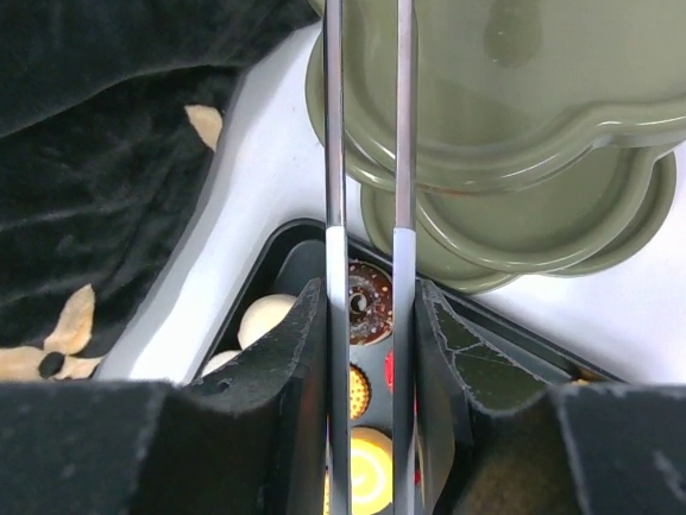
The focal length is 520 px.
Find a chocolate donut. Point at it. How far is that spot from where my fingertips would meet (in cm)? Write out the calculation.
Where the fingertips would meet: at (373, 289), depth ≈ 15.0 cm
Chocolate donut: at (369, 295), depth ≈ 41.1 cm
Forward = object depth - fingertip depth = 41.1 - 15.0 = 26.1 cm
Right of the fingertips ≈ -0.6 cm
Down from the fingertips ≈ 3.4 cm
Distance = sqrt(forward^2 + right^2 + down^2) = sqrt(26.1^2 + (-0.6)^2 + 3.4^2) = 26.3 cm
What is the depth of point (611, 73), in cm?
19.1
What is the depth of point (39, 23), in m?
0.330
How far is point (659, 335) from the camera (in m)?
0.392
